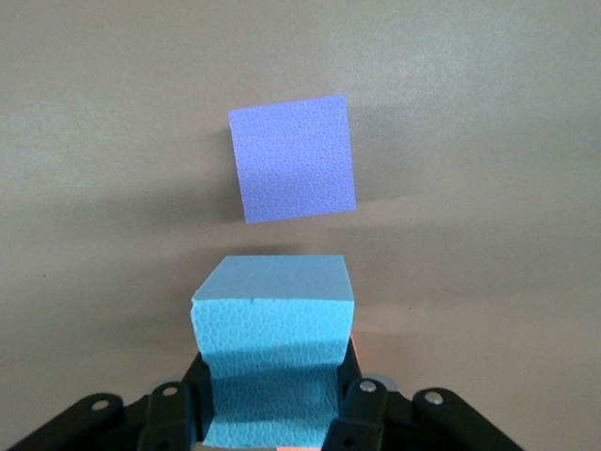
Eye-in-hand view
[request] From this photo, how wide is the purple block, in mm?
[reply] 57
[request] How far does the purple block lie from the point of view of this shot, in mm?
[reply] 178
